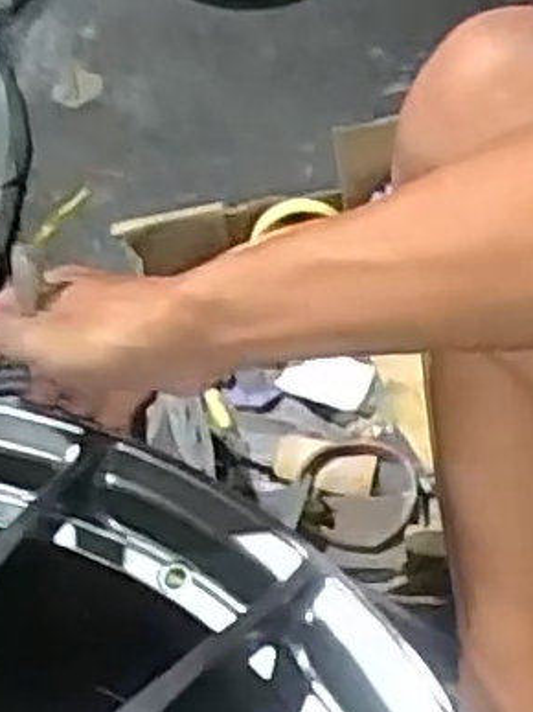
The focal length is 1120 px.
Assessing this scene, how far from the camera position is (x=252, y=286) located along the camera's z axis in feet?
1.500

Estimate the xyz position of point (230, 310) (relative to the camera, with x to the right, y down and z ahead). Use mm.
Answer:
(-14, -19, 461)

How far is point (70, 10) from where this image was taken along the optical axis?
4.068ft

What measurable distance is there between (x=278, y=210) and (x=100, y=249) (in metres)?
0.217

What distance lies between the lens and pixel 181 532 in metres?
0.569

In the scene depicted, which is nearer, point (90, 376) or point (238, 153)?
point (90, 376)

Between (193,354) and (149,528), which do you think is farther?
(149,528)

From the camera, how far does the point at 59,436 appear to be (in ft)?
1.885

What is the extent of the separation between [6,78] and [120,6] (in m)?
0.158

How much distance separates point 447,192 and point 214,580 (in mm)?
242

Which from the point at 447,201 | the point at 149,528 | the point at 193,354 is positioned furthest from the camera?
the point at 149,528

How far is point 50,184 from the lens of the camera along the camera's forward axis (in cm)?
105.1

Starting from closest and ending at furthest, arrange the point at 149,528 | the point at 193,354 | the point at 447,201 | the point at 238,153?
the point at 447,201 → the point at 193,354 → the point at 149,528 → the point at 238,153

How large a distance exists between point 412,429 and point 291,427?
0.315ft

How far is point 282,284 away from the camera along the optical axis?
0.452m

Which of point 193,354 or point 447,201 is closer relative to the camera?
point 447,201

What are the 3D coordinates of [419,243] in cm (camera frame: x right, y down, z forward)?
(5.8, -4.2, 41.8)

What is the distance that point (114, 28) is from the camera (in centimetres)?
122.0

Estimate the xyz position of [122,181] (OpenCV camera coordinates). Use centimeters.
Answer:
(-13.5, -16.3, 106.5)

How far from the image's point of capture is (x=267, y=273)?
1.496 feet

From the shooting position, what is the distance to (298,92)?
111.9cm

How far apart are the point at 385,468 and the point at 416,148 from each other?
0.378 m

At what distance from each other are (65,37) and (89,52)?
4.0 centimetres
